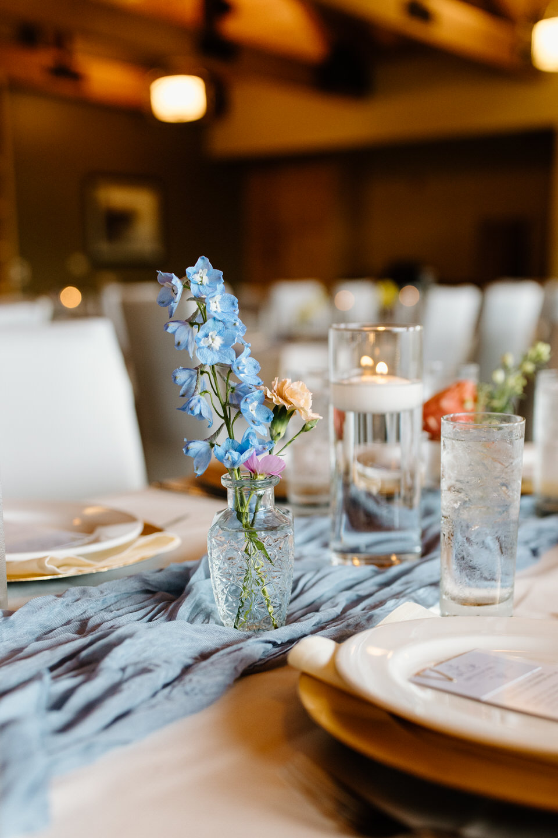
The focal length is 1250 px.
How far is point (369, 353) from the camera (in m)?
1.15
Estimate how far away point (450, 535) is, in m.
0.99
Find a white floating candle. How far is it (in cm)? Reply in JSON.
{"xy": [376, 394], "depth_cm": 113.6}
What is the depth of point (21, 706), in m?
0.81
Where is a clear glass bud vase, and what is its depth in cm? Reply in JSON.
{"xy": [251, 556], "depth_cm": 94.3}
